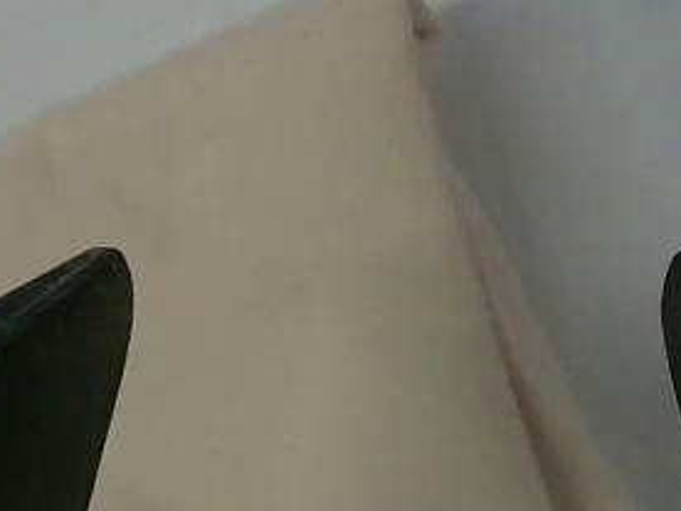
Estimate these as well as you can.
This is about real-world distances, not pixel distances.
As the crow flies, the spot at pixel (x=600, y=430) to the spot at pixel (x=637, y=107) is 9.7 cm.
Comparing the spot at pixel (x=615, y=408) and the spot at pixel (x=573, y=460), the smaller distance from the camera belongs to the spot at pixel (x=573, y=460).
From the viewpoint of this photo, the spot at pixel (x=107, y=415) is 14.7 cm away.
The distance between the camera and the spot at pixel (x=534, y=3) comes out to 30.0 cm.
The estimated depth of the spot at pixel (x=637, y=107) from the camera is 29.0 cm.
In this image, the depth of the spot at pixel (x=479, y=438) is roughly 22.9 cm.
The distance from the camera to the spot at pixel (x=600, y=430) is 28.7 cm.
